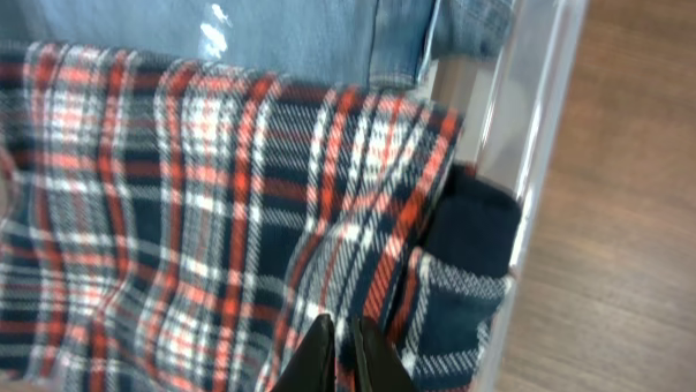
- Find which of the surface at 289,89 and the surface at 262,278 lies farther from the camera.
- the surface at 262,278
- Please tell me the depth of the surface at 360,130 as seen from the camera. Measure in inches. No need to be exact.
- 5 in
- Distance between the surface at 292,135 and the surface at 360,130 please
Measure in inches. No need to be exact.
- 1 in
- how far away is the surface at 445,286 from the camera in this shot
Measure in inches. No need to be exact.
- 5 in
